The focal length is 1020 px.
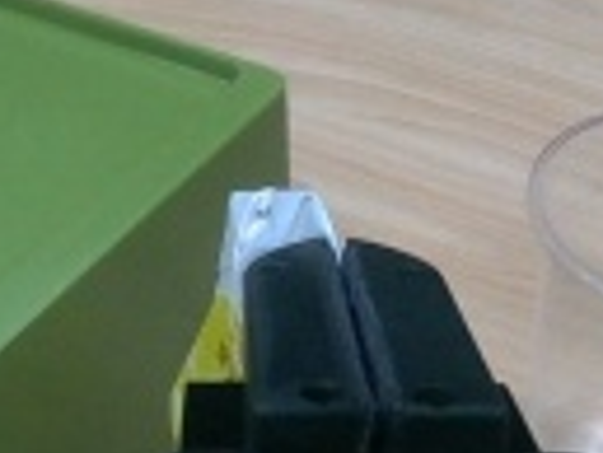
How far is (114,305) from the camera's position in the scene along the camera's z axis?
16.2 centimetres

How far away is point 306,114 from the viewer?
0.40 m

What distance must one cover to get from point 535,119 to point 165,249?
0.26 meters

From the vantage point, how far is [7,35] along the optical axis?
8.44 inches

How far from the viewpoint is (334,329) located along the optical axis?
3.61 inches

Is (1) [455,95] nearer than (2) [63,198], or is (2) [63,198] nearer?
(2) [63,198]

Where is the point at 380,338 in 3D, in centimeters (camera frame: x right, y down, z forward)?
(0.7, 1.0, 9.0)

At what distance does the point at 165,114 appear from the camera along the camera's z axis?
189 millimetres

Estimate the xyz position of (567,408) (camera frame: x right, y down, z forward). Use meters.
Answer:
(0.059, 0.041, 0.230)

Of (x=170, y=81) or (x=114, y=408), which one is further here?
(x=170, y=81)

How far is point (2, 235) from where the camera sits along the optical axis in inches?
6.45

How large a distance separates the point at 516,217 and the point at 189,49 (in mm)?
184

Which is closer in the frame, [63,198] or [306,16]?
[63,198]

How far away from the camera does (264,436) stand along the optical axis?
78mm

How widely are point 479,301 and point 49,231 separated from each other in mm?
189

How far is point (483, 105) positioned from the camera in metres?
0.41

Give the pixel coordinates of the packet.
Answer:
(273, 226)

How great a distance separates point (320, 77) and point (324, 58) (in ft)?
0.04
